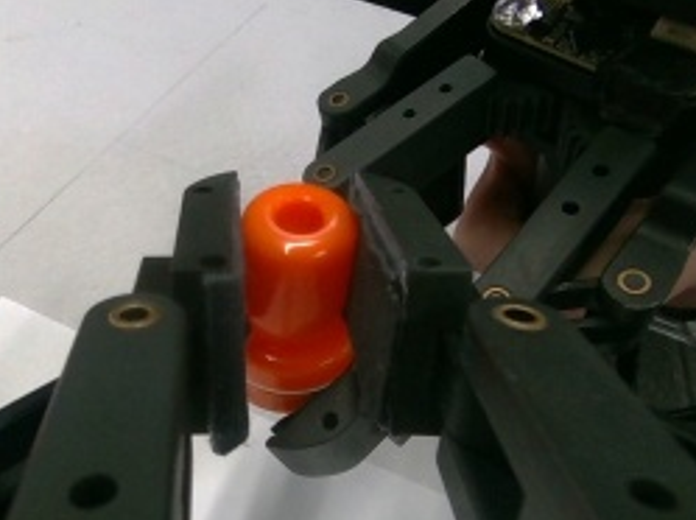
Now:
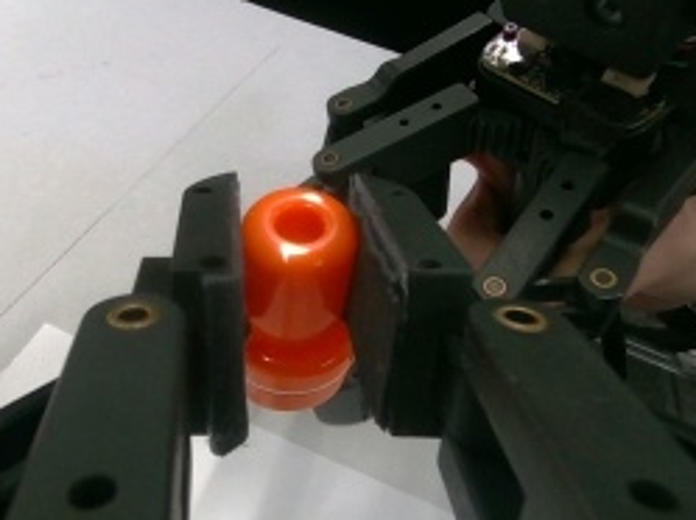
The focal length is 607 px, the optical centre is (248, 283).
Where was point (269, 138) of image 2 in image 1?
[252, 99]
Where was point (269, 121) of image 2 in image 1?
[252, 82]
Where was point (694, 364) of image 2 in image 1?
out of view
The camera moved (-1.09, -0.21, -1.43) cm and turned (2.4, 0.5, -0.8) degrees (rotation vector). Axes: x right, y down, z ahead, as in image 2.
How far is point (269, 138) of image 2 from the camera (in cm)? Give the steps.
In image 1: (252, 99)
Lens distortion: small
With the camera's turn undone = (252, 99) rotated by (-2.4, -0.5, 0.8) degrees = (249, 126)
Shift in x = 249 − 269 = -20 px
Pixels from centre = 249 − 248 = 1 px
Depth = (focal length × move right − pixels from centre × move ahead) / shift = (607 × (-1.09) − 1 × (-1.43)) / (-20) = (-661.63 − (-1.43)) / (-20) = -660.2 / (-20) = 33.0 cm
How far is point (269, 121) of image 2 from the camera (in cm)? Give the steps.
In image 1: (252, 82)
Lens distortion: small
With the camera's turn undone = (252, 82) rotated by (-2.4, -0.5, 0.8) degrees = (249, 110)
Shift in x = 249 − 269 = -20 px
Pixels from centre = 249 − 248 = 1 px
Depth = (focal length × move right − pixels from centre × move ahead) / shift = (607 × (-1.09) − 1 × (-1.43)) / (-20) = (-661.63 − (-1.43)) / (-20) = -660.2 / (-20) = 33.0 cm
